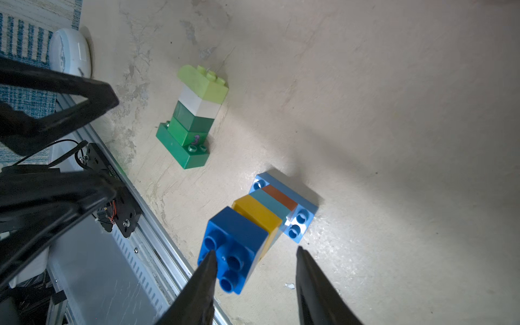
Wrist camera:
A robot must accept the correct claim about distance to the camera. Which does it accept: the small blue brick at (233, 236) is nearer or the light blue lego brick at (298, 224) is nearer? the small blue brick is nearer
Suppose the lens is sharp at the distance of the light blue lego brick at (298, 224). Is the small blue brick at (233, 236) blurry from being behind the focus or in front of the focus? in front of the focus
